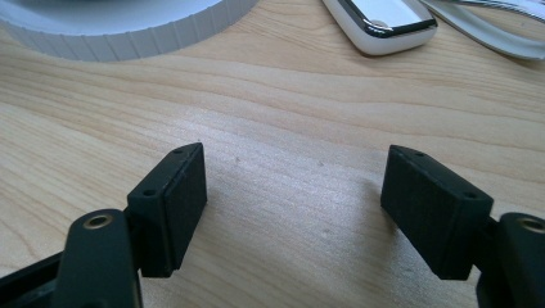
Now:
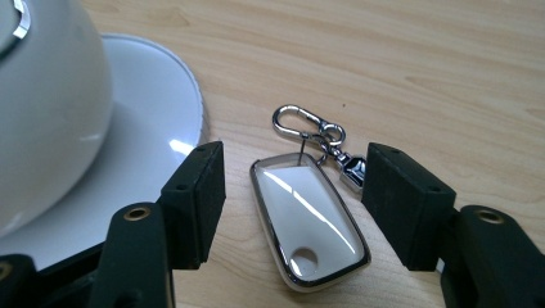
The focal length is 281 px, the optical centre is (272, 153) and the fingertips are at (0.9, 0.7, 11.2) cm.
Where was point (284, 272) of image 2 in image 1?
[361, 32]
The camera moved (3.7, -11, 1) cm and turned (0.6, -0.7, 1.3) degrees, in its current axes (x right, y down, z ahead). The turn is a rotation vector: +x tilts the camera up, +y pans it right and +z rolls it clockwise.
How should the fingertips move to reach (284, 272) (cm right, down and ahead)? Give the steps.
In image 1: (361, 32)
Lens distortion: small
With the camera's turn undone = (361, 32) rotated by (-0.6, 0.7, -1.3) degrees = (362, 33)
Shift in y = 33 - 272 = -239 px
Pixels from centre = 33 - 153 = -120 px
Depth = (focal length * move down - pixels from centre * move ahead) / shift = (281 * (-11) - (-120) * 1) / (-239) = (-3091 - (-120)) / (-239) = -2971 / (-239) = 12.4 cm
Right of the camera = (x - centre x) * depth / focal length = (284 - 272) * 12.4 / 281 = 0.5 cm
Down from the camera = (y - centre y) * depth / focal length = (272 - 153) * 12.4 / 281 = 5.3 cm
From the fingertips = (right, down, depth) - fingertips = (0.5, 5.3, 12.4) - (0.9, 0.7, 11.2) = (-0.4, 4.6, 1.2) cm
Is that point where the fingertips would close? no
